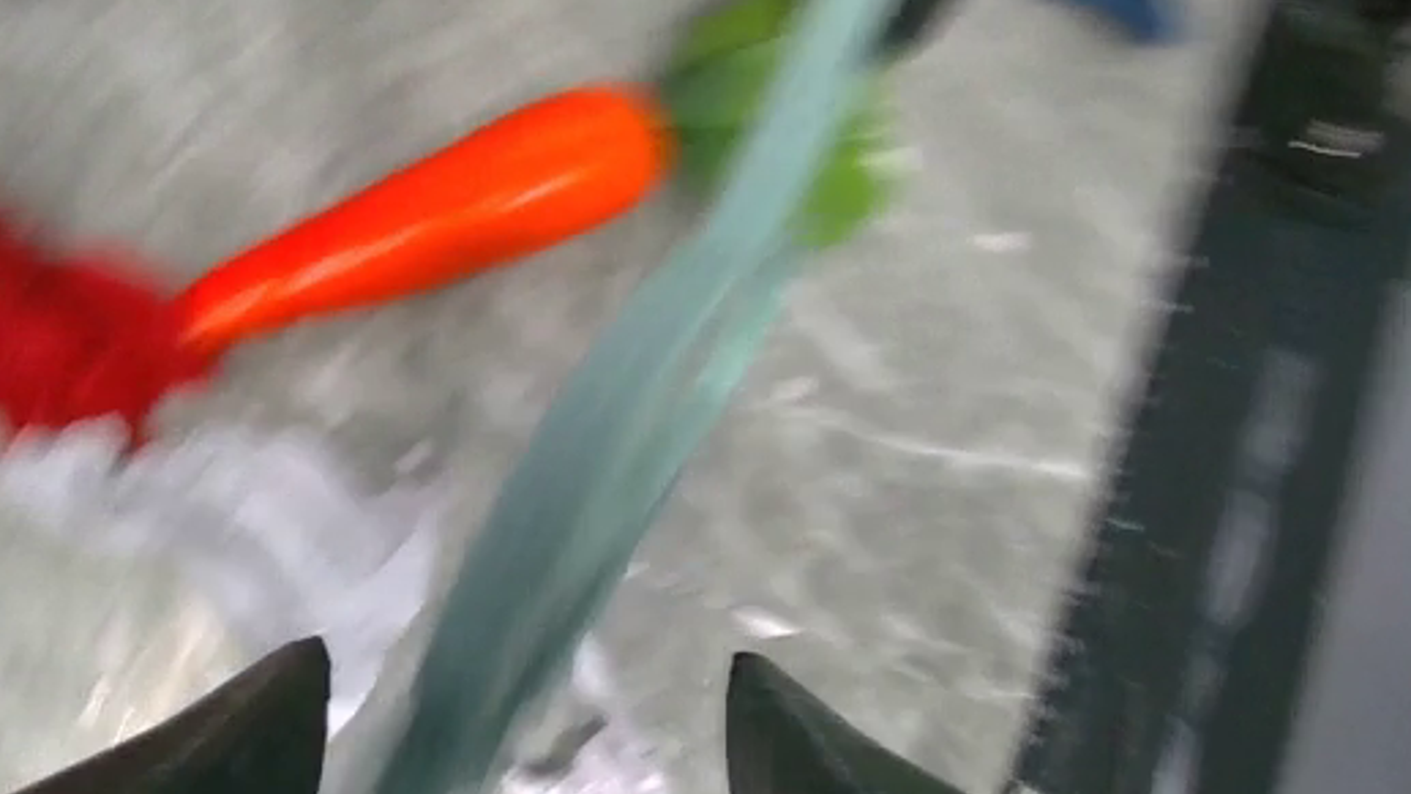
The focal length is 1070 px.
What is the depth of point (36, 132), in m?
0.34
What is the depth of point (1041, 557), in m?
0.41
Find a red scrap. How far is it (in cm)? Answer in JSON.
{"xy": [55, 342], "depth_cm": 30.3}
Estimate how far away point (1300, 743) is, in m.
0.44
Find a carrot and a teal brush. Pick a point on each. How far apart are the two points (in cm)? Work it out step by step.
Carrot: at (563, 165), depth ≈ 33.6 cm
Teal brush: at (623, 391), depth ≈ 12.5 cm
Gap in the image plane ≈ 10.2 cm
Depth gap = 33.6 - 12.5 = 21.1 cm
Total distance = sqrt(gap in the image plane^2 + depth gap^2) = sqrt(10.2^2 + 21.1^2) = 23.4 cm
